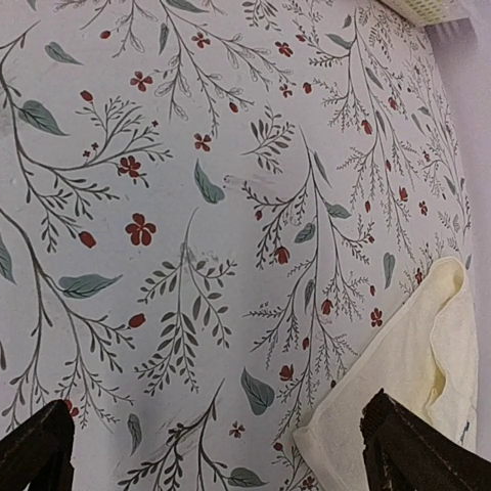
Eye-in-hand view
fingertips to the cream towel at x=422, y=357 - 11.1 in
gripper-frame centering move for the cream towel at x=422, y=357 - right by 7.9 in, down by 5.2 in
